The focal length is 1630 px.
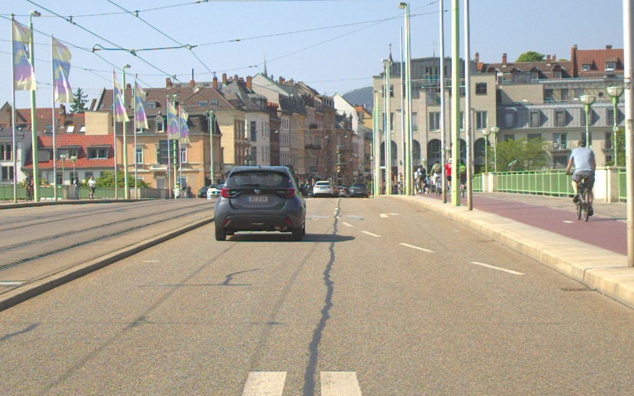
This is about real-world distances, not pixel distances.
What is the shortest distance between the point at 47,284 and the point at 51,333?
450cm

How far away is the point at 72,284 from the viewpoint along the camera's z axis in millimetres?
20062

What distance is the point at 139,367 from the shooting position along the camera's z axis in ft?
39.6

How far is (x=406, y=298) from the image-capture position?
18.5 m

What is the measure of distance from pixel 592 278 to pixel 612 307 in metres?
3.58

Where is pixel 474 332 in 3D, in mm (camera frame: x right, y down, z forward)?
(1424, 1209, 14794)

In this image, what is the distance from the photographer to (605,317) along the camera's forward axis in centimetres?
1615

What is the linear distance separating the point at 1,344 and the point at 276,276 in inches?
324

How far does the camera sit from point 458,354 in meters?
13.1

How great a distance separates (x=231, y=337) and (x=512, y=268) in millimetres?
9951

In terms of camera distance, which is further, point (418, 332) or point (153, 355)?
point (418, 332)

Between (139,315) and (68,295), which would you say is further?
(68,295)

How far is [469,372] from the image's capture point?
12.0 metres

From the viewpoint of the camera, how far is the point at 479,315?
1648 centimetres

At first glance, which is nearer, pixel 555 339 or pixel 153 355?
pixel 153 355

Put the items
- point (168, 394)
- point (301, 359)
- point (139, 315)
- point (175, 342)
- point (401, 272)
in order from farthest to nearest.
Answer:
1. point (401, 272)
2. point (139, 315)
3. point (175, 342)
4. point (301, 359)
5. point (168, 394)

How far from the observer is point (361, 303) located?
17805 mm

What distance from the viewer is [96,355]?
1278cm

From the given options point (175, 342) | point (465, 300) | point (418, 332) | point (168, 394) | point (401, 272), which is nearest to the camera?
point (168, 394)

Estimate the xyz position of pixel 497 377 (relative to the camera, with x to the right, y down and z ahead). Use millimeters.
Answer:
(1299, 1282, 11776)

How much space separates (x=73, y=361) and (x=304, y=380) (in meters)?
2.05

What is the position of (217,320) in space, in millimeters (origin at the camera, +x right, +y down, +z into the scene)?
(-965, 1180, 15743)

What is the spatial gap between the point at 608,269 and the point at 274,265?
18.4 ft
